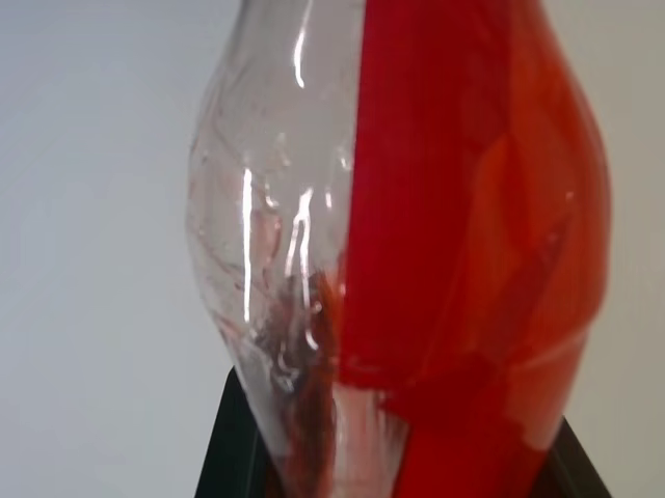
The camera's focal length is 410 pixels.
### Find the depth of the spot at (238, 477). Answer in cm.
5.9

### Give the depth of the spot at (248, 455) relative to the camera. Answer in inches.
2.4

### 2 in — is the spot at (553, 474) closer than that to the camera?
No.

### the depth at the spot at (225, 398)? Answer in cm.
7.1

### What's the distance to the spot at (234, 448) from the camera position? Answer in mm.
62

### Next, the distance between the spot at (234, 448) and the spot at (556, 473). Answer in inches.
2.0

